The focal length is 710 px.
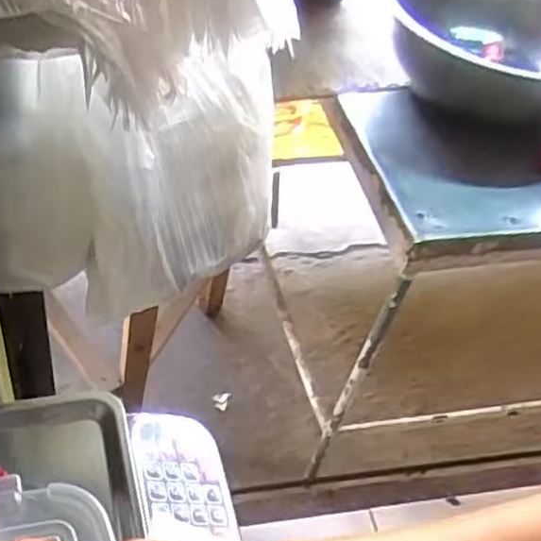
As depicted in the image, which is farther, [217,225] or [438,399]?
[438,399]

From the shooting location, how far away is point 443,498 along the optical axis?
1426 mm

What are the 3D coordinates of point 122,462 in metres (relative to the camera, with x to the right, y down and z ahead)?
(-0.111, 0.144, 0.511)

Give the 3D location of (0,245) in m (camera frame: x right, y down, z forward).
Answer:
(-0.233, -0.022, 0.587)

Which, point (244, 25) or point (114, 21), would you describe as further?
point (244, 25)

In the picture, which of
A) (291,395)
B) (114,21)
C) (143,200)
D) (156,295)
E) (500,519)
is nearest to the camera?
(114,21)

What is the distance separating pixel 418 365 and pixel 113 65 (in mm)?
1522

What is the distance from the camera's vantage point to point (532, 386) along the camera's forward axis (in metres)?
1.728

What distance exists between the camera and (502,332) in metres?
1.770

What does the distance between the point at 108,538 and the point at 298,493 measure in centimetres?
97.5

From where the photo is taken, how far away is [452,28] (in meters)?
1.190

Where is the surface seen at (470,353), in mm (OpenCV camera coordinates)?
(458, 200, 1737)

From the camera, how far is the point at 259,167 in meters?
0.698

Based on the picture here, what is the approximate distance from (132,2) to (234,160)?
0.418 meters

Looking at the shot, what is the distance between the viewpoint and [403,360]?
169.9 cm

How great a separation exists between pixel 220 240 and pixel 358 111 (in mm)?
387

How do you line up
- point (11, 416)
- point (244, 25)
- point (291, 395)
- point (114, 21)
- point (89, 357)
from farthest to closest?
point (291, 395), point (89, 357), point (11, 416), point (244, 25), point (114, 21)

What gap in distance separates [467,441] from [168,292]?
110.1cm

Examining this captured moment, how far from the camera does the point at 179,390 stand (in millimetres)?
1497

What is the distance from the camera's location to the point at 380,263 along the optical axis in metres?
1.978

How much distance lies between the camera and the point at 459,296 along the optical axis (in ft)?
5.820

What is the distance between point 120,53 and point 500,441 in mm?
1490

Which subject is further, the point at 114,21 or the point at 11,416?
the point at 11,416
